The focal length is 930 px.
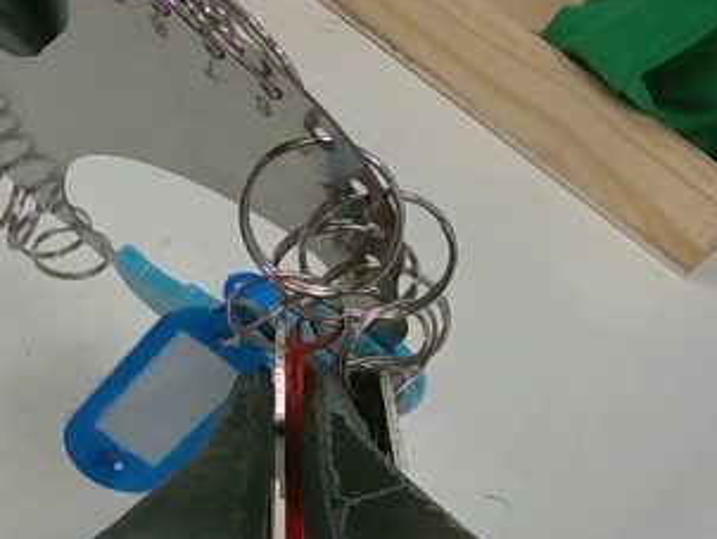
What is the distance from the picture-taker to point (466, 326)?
0.402 m

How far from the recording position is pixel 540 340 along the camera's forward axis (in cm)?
40.9

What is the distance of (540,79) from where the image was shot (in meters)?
0.478

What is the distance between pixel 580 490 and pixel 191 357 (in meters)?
0.244

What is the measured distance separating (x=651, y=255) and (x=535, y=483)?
170mm

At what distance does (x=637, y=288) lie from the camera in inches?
17.92

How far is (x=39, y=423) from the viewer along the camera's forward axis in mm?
307

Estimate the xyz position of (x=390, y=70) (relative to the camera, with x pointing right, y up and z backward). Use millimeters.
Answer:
(17, 111, -522)

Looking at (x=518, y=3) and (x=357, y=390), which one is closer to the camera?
(x=357, y=390)

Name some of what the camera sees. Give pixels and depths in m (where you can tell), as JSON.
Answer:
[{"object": "red-headed key", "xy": [297, 497]}, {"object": "blue plastic tag", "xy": [150, 400], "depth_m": 0.158}]

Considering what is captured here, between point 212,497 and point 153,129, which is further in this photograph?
point 153,129

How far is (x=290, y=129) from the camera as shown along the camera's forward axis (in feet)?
0.440

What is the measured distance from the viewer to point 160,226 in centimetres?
38.7

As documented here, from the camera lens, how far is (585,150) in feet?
1.567

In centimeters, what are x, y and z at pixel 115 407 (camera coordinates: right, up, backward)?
(-4.3, -2.4, -15.9)

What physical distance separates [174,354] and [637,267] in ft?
1.162

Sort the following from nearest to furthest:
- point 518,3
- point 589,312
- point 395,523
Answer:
point 395,523, point 589,312, point 518,3

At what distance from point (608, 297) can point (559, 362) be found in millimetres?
56
